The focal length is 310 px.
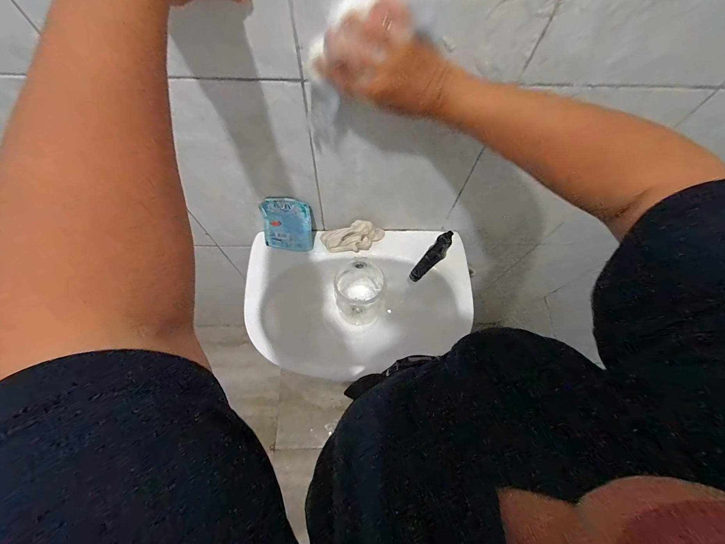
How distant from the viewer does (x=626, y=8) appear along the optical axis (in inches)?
11.29

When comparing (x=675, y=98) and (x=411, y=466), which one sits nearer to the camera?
(x=411, y=466)

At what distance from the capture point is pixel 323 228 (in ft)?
2.112

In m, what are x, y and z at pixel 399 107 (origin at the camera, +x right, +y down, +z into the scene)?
(0.039, -0.174, 0.327)

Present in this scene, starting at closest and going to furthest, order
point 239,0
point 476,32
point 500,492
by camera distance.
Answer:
point 500,492
point 239,0
point 476,32

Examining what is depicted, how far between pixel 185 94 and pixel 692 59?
0.565m

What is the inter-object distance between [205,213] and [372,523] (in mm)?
557

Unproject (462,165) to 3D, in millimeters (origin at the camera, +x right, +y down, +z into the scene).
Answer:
(158, -168, 486)

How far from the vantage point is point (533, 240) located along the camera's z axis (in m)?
0.693

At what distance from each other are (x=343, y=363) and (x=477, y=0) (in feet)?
1.784

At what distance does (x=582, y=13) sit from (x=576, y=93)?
95mm

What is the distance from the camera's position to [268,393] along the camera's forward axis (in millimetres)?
1242

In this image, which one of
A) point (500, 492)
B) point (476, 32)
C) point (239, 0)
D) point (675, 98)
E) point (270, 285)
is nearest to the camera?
point (500, 492)

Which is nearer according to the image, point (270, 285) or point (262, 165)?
point (262, 165)

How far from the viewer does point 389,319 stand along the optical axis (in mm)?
682

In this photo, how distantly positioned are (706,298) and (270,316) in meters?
0.567

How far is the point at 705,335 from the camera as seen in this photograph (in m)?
0.213

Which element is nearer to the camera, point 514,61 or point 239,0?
point 239,0

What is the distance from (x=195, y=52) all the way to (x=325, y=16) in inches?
5.57

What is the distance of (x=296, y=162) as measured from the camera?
47.2 centimetres

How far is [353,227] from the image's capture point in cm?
59.3

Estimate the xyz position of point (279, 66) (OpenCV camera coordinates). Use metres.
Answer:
(-0.090, -0.222, 0.335)

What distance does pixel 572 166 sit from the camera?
0.913 ft
